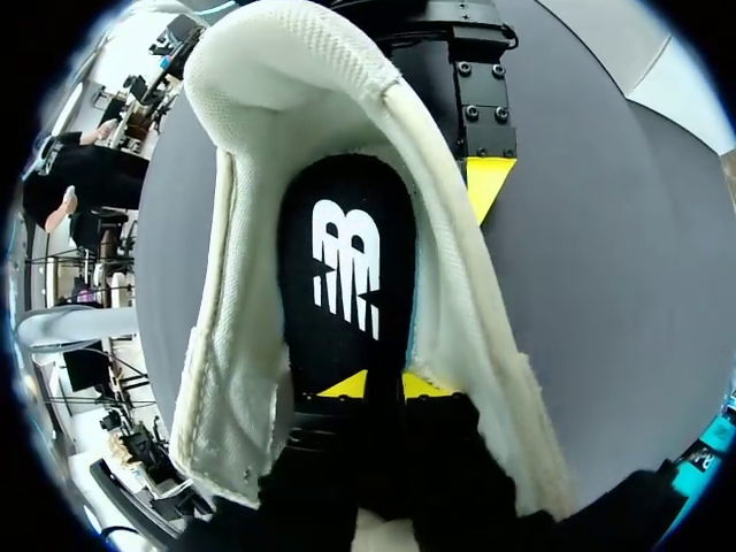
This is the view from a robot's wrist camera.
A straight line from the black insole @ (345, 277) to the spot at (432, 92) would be 0.136 m long.
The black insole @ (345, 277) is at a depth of 0.101 m.
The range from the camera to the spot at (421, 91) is 0.124 m.
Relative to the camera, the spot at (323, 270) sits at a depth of 0.100 m.
